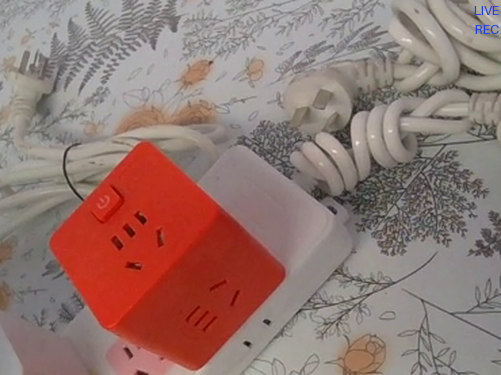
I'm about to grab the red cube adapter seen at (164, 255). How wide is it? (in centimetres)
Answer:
Around 5.8 cm across.
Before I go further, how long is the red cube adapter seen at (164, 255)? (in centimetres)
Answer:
Somewhere around 8.1 cm.
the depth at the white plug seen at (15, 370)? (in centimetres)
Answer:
It's roughly 22.5 cm from the lens.
